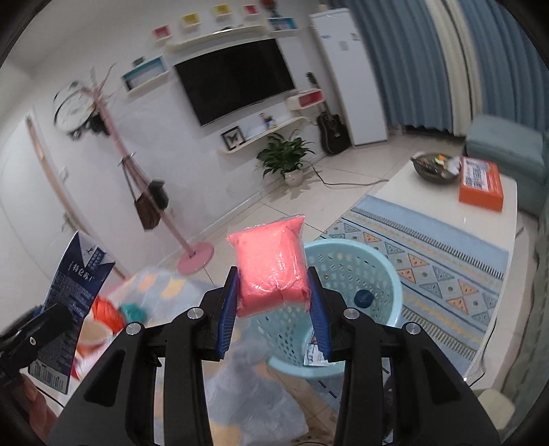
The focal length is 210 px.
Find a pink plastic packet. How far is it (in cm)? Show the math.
Position in the image: (271, 263)
Opposite edges: (238, 269), (305, 263)
Span in the image = √((305 - 238)² + (269 - 263)²) = 67 px
Real span ≈ 3.7 cm
Distance from the camera = focal length · real span / span in the image = 210 · 3.7 / 67 = 11.6 cm
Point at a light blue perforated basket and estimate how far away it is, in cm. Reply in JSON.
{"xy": [347, 267], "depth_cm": 41.8}
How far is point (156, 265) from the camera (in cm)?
174.8
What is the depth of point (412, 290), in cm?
48.7
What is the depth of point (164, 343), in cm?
6.2
